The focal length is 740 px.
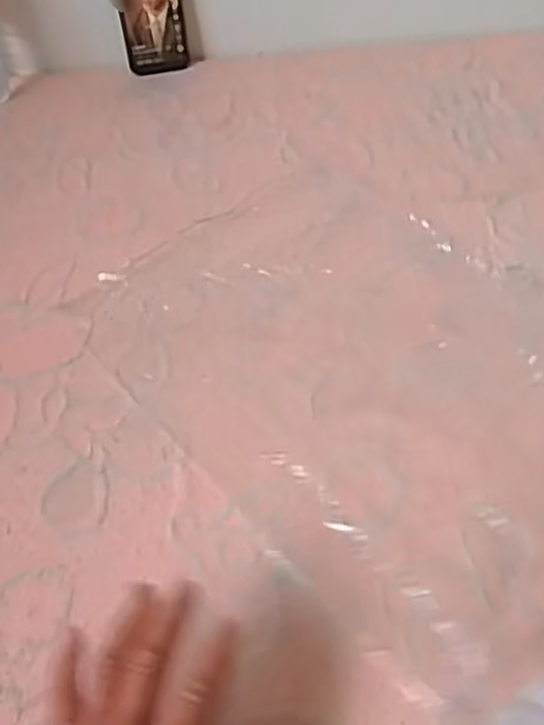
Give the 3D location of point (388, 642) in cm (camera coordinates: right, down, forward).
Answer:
(6.6, 15.8, 42.3)

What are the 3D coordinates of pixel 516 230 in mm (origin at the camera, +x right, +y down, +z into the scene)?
(212, -115, 652)

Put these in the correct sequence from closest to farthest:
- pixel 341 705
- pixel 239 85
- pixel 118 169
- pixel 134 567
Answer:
1. pixel 341 705
2. pixel 134 567
3. pixel 118 169
4. pixel 239 85

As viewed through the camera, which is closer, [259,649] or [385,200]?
[259,649]

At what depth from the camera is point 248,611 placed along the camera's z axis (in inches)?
17.30

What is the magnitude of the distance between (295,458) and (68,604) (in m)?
0.171

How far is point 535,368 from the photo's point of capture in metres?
0.544

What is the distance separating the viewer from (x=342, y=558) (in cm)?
45.7

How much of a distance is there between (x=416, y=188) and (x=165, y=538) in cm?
40.9

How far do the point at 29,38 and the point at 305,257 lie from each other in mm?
491

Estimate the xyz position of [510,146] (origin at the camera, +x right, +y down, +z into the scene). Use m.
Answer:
(0.237, -0.215, 0.745)

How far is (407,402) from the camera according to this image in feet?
1.744

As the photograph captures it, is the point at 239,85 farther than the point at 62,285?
Yes

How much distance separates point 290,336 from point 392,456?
131 mm

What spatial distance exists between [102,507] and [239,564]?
0.103 metres

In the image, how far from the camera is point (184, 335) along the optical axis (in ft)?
1.933

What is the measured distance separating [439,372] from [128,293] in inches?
10.37

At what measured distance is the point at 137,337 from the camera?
59.2 cm

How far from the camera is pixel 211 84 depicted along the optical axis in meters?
0.849

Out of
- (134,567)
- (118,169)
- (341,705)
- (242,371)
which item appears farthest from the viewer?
(118,169)

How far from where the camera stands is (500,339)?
565mm

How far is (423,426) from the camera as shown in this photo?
51.8 cm

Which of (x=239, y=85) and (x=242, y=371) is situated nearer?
(x=242, y=371)
